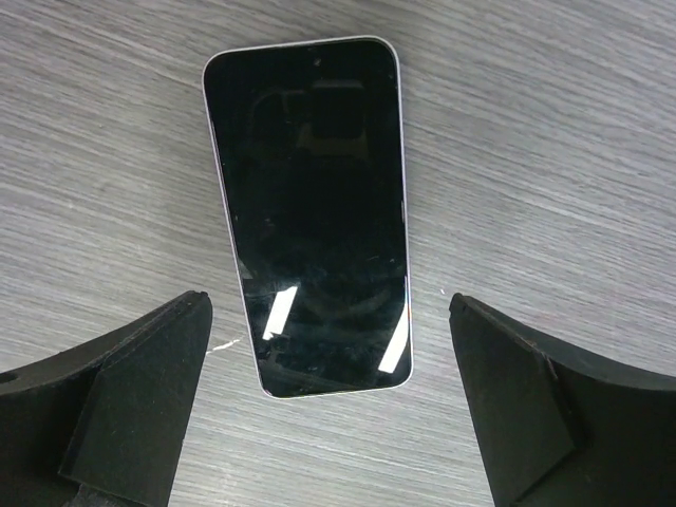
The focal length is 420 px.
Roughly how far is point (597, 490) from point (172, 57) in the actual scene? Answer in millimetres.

190 millimetres

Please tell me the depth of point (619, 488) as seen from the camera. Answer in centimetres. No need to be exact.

7 centimetres

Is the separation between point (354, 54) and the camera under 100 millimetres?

No

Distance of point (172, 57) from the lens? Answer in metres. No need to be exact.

0.17 metres

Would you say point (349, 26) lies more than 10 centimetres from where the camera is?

Yes

